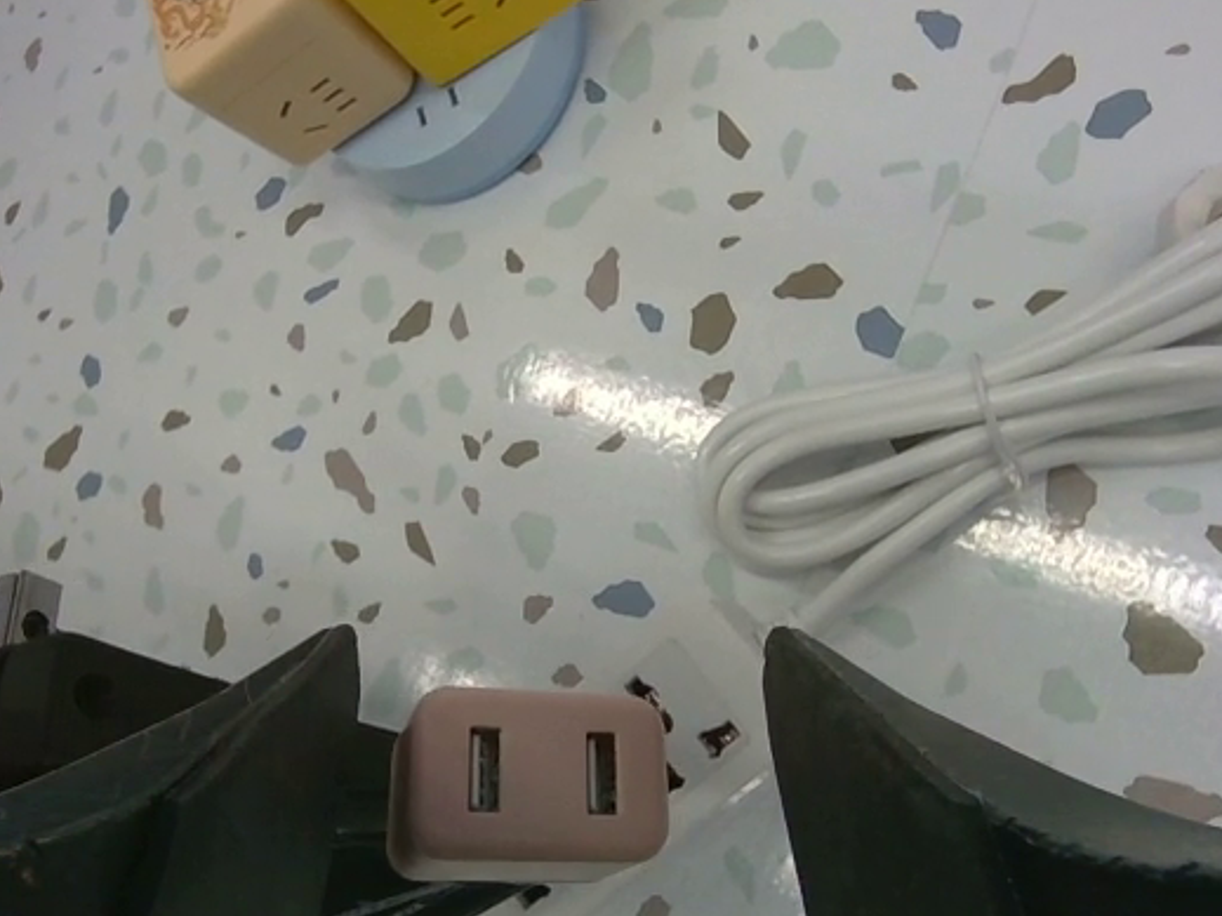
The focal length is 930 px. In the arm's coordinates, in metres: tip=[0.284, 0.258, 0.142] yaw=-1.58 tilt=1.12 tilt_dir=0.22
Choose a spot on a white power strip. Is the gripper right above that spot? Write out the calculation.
White power strip: at (719, 738)
Where the gripper would land: (728, 674)
Offset right in the image: about -0.004 m
Offset up in the image: about -0.016 m
Image right, in the arm's axes = (cos(yaw), sin(yaw)) = (cos(-1.58), sin(-1.58)) = (-0.009, -1.000)
Image up, in the arm's axes = (-sin(yaw), cos(yaw)) = (1.000, -0.009)
Move = offset right * image right + offset up * image up = -0.004 * (-0.009, -1.000) + (-0.016) * (1.000, -0.009) = (-0.016, 0.004) m
Goal = tip + move = (0.284, 0.258) + (-0.016, 0.004) = (0.268, 0.262) m
Length of the move = sqrt((-0.016)^2 + 0.004^2) = 0.016 m
Lined up (within 0.02 m)? 0.016 < 0.02, so yes
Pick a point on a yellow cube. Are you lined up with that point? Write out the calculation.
Yellow cube: at (446, 12)
Where the gripper would land: (728, 674)
Offset right in the image: about -0.068 m
Offset up in the image: about 0.192 m
Image right, in the arm's axes = (cos(yaw), sin(yaw)) = (cos(-1.58), sin(-1.58)) = (-0.009, -1.000)
Image up, in the arm's axes = (-sin(yaw), cos(yaw)) = (1.000, -0.009)
Move = offset right * image right + offset up * image up = -0.068 * (-0.009, -1.000) + 0.192 * (1.000, -0.009) = (0.193, 0.066) m
Goal = tip + move = (0.284, 0.258) + (0.193, 0.066) = (0.477, 0.324) m
Length of the move = sqrt(0.193^2 + 0.066^2) = 0.204 m
Lined up (within 0.02 m)? 0.204 >= 0.02, so no
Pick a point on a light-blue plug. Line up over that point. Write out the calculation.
Light-blue plug: at (450, 142)
Where the gripper would land: (728, 674)
Offset right in the image: about -0.084 m
Offset up in the image: about 0.172 m
Image right, in the arm's axes = (cos(yaw), sin(yaw)) = (cos(-1.58), sin(-1.58)) = (-0.009, -1.000)
Image up, in the arm's axes = (-sin(yaw), cos(yaw)) = (1.000, -0.009)
Move = offset right * image right + offset up * image up = -0.084 * (-0.009, -1.000) + 0.172 * (1.000, -0.009) = (0.173, 0.082) m
Goal = tip + move = (0.284, 0.258) + (0.173, 0.082) = (0.457, 0.340) m
Length of the move = sqrt(0.173^2 + 0.082^2) = 0.191 m
Lined up to begin with (within 0.02 m)? 0.191 >= 0.02, so no
